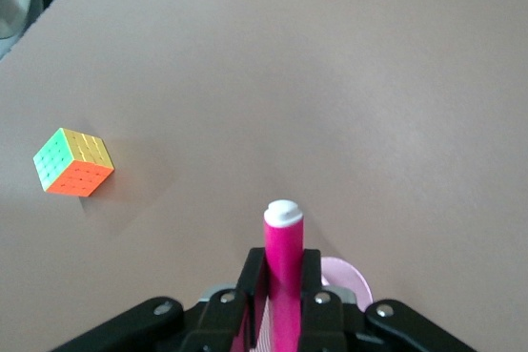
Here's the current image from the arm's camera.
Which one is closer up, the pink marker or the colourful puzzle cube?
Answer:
I'd say the pink marker.
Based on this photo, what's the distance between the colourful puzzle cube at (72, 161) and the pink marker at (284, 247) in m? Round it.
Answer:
About 0.41 m apart.
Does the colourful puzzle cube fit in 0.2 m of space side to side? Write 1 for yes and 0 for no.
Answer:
1
